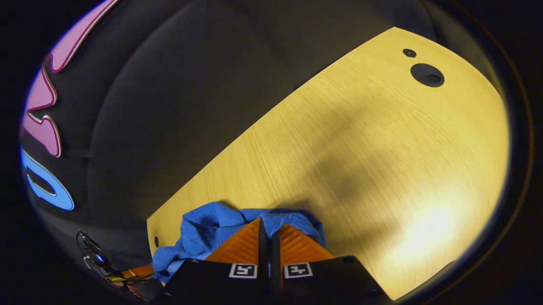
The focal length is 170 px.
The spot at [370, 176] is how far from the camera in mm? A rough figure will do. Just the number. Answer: 147
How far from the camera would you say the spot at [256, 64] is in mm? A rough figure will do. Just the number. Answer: 187
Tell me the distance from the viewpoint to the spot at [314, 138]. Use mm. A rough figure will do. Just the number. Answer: 206
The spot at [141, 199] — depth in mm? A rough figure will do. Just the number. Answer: 341
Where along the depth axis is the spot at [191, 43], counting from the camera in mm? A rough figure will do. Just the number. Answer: 123
